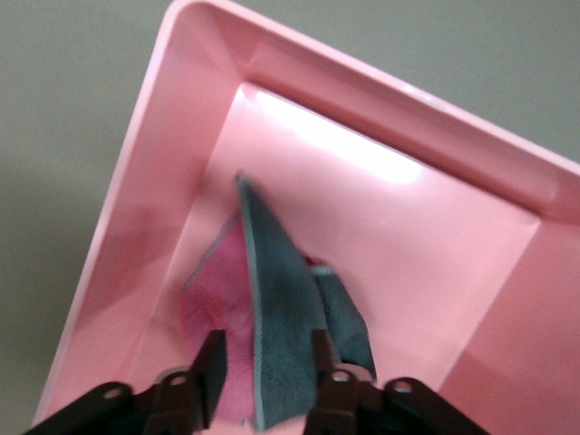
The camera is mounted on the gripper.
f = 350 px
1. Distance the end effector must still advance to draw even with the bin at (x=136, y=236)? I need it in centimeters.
2.0 cm
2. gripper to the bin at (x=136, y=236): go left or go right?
Left
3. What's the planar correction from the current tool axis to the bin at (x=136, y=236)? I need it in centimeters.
6.8 cm left; 4.9 cm up
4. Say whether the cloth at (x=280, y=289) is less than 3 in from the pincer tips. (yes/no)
Yes
